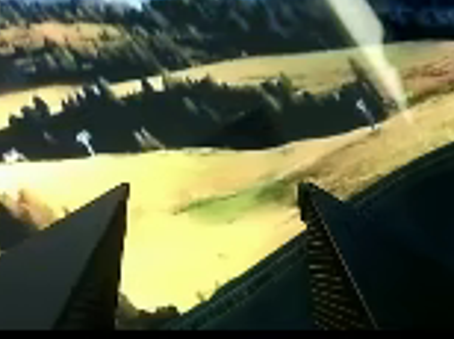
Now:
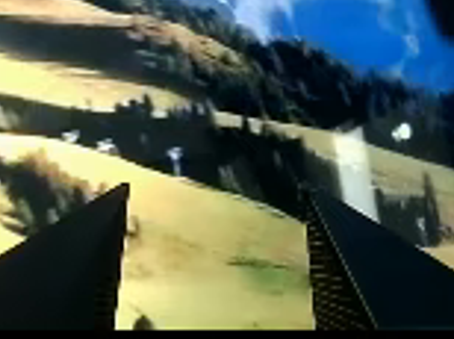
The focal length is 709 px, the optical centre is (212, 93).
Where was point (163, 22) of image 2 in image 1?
[29, 27]
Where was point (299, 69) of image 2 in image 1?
[184, 16]
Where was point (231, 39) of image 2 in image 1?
[104, 16]
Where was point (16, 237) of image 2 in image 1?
out of view
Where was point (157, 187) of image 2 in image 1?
[78, 172]
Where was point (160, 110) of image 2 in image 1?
[55, 106]
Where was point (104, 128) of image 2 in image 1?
[5, 142]
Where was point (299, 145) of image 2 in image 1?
[208, 84]
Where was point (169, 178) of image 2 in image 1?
[86, 160]
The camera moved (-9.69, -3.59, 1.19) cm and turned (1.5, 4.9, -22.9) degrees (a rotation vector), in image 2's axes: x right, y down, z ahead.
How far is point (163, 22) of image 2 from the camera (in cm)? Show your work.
Same point in image 1: (29, 27)
Lens distortion: small
With the camera's turn undone = (29, 27) rotated by (-1.5, -4.9, 22.9) degrees = (3, -36)
Shift in x = 3 − 163 = -160 px
Pixels from centre = 3 − 212 = -209 px
Depth = (focal length × move right − pixels from centre × move ahead) ÷ shift = (709 × (-9.69) − (-209) × 1.19) ÷ (-160) = (-6870.21 − (-248.71)) ÷ (-160) = -6621.5 ÷ (-160) = 41.4 cm
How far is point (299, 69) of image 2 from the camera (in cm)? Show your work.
Same point in image 1: (184, 16)
Lens distortion: small
With the camera's turn undone = (184, 16) rotated by (-1.5, -4.9, 22.9) degrees = (153, 17)
Shift in x = 153 − 299 = -146 px
Pixels from centre = 153 − 212 = -59 px
Depth = (focal length × move right − pixels from centre × move ahead) ÷ shift = (709 × (-9.69) − (-59) × 1.19) ÷ (-146) = (-6870.21 − (-70.21)) ÷ (-146) = -6800 ÷ (-146) = 46.6 cm
